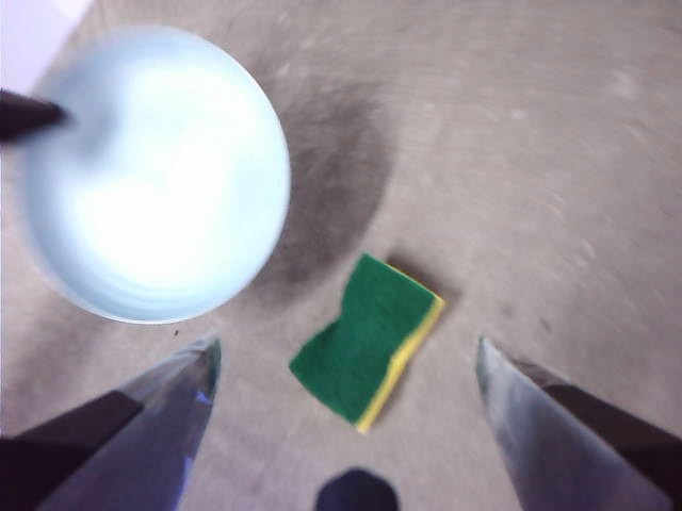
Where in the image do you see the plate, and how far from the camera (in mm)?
[161,176], 318 mm

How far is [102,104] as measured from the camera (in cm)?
30.4

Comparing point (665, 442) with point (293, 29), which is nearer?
point (665, 442)

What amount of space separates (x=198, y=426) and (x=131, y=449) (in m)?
0.03

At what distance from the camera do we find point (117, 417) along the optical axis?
0.09m

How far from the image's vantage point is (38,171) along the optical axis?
11.73 inches

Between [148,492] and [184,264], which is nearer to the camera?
[148,492]

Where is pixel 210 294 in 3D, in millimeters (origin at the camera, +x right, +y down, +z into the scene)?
(-85, 25, 296)

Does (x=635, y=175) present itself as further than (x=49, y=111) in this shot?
Yes

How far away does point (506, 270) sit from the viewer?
32.6cm

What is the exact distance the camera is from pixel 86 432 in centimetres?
8.0

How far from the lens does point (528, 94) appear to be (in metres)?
0.37

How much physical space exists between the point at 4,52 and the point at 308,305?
0.64 metres

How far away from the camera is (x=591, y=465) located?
0.270 ft

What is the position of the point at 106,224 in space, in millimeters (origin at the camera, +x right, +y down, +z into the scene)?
(-158, -20, 314)

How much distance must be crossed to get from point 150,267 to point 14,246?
0.36 m

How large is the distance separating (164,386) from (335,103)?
0.39 meters

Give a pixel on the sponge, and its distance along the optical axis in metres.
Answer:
(367, 339), 0.313 metres

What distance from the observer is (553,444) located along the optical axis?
9.4cm
